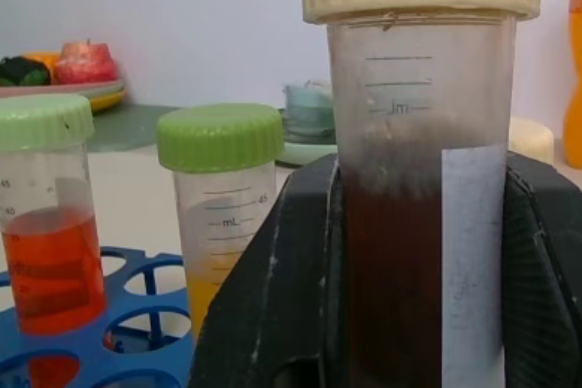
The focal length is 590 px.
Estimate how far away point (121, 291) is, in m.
0.213
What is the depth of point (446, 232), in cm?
7.7
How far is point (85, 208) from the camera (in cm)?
19.4
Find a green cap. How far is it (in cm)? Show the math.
Location: (218, 138)
Edges: (159, 143), (282, 133)
Span in pixels = sqrt((282 - 159)^2 + (143 - 133)^2) = 123 px
Physical span: about 3.3 cm
Distance = focal length * physical span / span in pixels = 590 * 3.3 / 123 = 15.8 cm
